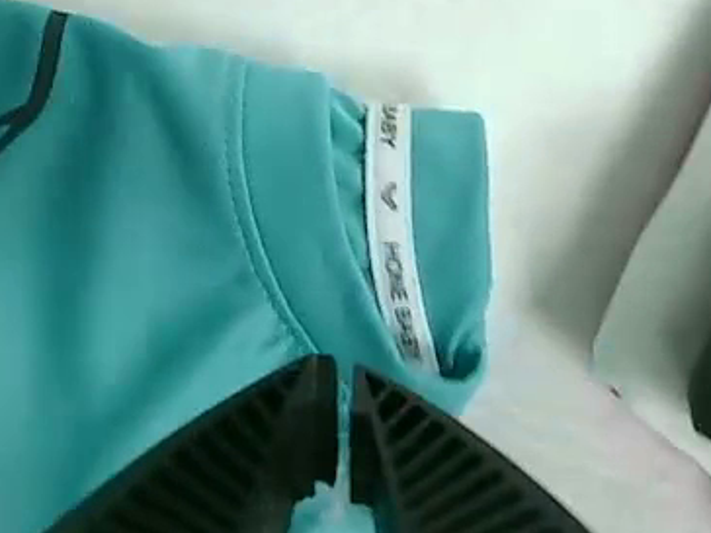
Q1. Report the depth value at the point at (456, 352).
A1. 8.0 inches

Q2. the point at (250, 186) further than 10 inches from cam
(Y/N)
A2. N

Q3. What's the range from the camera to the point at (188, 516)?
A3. 3.9 inches

